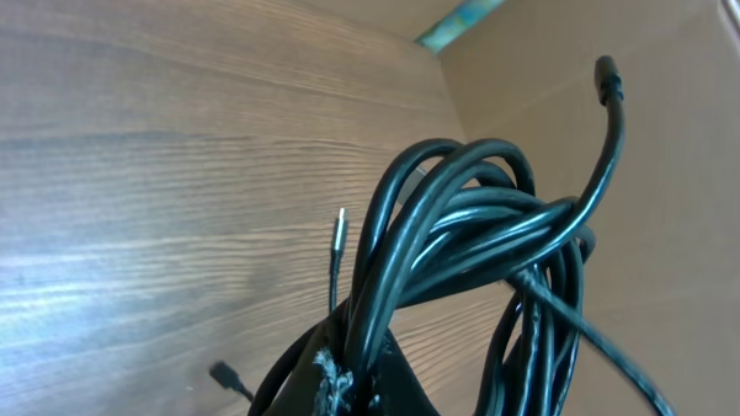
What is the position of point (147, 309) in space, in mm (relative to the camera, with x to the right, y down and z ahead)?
(-202, 92, 357)

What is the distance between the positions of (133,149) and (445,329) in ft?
1.550

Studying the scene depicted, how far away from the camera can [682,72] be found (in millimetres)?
587

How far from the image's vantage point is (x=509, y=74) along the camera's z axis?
77.6 cm

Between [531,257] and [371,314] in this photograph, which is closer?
[371,314]

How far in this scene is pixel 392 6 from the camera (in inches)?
28.26

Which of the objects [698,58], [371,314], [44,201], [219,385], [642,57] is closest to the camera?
[371,314]

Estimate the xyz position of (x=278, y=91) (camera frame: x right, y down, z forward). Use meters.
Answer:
(-0.126, -0.160, 0.547)

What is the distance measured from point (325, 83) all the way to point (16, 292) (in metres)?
0.455

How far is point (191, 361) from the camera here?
36.6 centimetres

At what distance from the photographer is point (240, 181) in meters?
0.463

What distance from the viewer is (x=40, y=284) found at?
314 mm

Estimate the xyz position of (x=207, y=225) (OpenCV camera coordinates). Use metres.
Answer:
(-0.172, 0.019, 0.419)

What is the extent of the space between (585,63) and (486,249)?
2.361 feet

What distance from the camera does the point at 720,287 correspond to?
56.5 cm

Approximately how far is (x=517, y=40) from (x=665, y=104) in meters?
0.281

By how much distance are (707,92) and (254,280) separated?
26.17 inches

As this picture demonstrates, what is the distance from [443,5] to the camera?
0.754 meters

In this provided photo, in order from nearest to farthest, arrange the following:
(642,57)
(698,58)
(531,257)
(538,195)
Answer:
(531,257), (698,58), (642,57), (538,195)

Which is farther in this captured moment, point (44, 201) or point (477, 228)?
point (44, 201)

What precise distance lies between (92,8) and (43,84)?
0.113 m

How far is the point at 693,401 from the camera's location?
1.945 feet

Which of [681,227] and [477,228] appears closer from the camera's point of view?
[477,228]
